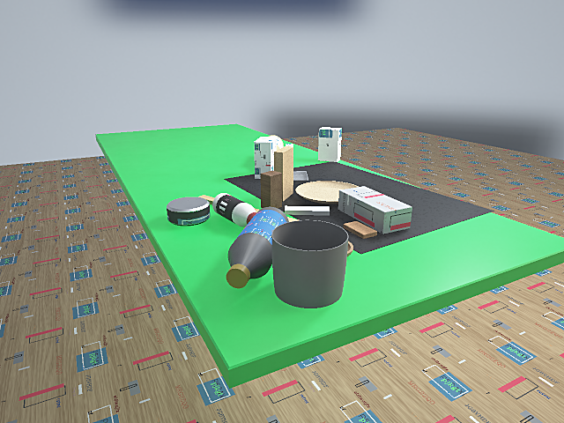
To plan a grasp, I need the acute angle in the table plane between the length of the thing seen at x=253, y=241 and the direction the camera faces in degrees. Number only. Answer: 12
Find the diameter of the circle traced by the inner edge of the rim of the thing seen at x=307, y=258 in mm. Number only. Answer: 101
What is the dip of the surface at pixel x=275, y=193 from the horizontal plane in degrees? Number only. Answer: 90
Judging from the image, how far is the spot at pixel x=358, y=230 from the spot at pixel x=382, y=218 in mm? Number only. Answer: 50
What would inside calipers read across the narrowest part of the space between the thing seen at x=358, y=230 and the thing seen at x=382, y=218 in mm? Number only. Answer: 13
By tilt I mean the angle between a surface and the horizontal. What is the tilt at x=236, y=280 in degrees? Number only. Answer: 90
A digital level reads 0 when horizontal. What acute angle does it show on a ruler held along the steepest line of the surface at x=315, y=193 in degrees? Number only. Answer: 2
